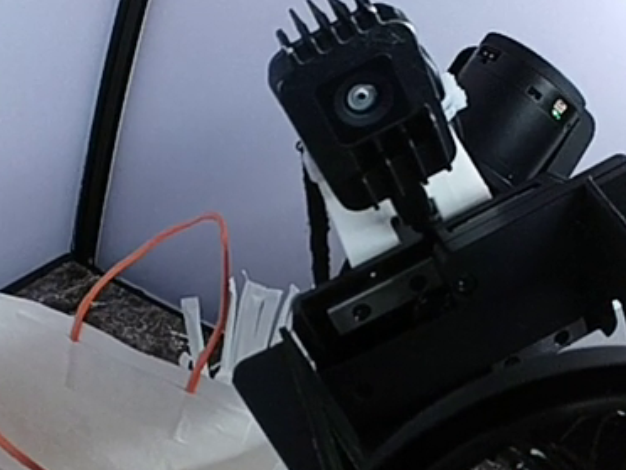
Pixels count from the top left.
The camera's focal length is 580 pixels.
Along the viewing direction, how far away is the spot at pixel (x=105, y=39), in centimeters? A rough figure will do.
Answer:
76cm
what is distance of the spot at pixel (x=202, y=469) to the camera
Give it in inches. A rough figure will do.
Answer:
13in
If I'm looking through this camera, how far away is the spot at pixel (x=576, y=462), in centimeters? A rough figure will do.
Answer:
11cm
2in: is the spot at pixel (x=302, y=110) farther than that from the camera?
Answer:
yes
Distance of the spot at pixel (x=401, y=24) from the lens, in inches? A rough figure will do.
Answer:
5in
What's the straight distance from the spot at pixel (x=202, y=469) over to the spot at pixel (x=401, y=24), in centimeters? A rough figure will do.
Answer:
28cm
